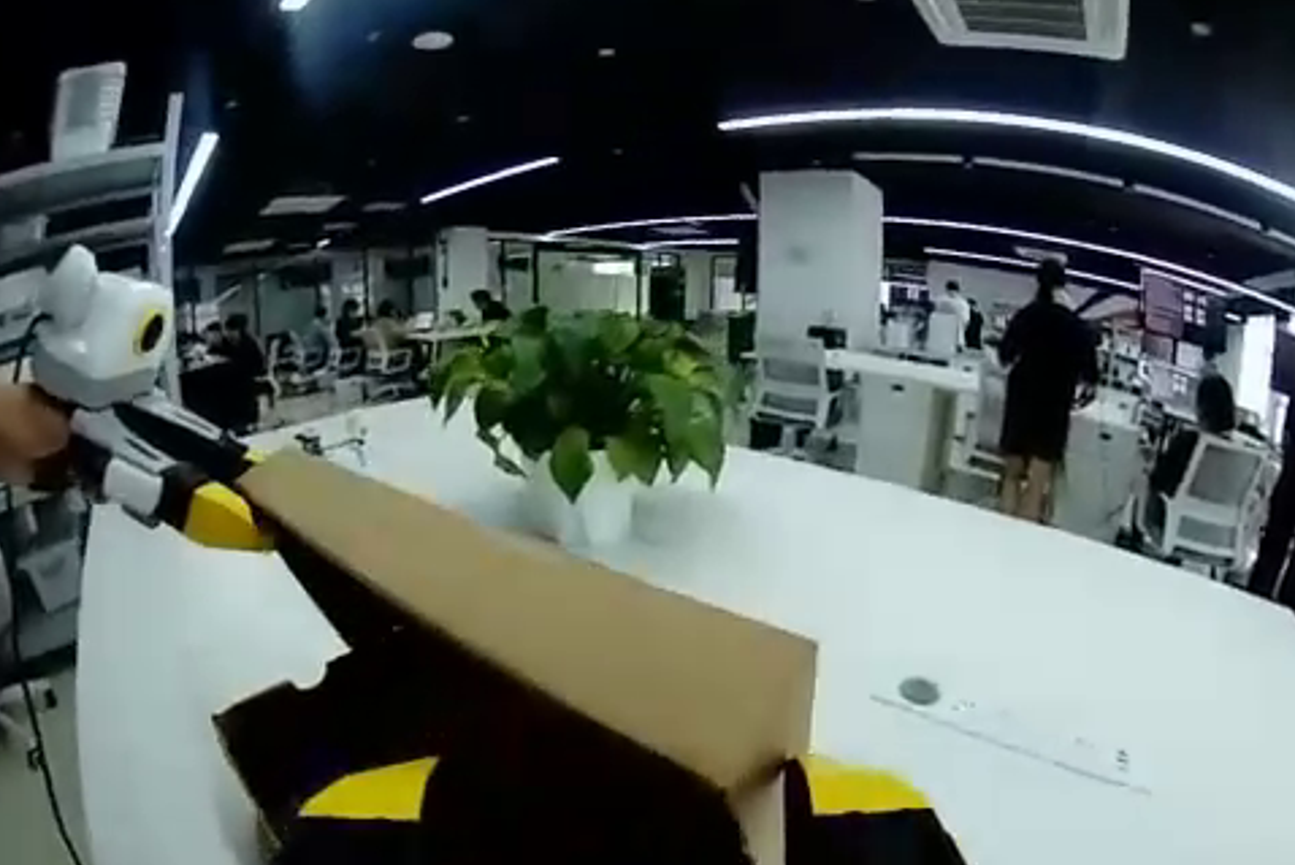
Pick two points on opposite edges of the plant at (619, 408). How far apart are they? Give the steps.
Real span ≈ 35.5 cm
Edges: (433, 393), (724, 418)
Span in the image = √((724 − 433)² + (418 − 393)²) = 292 px
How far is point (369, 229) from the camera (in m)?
5.559
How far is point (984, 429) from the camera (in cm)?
247.3
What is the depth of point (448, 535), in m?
0.177
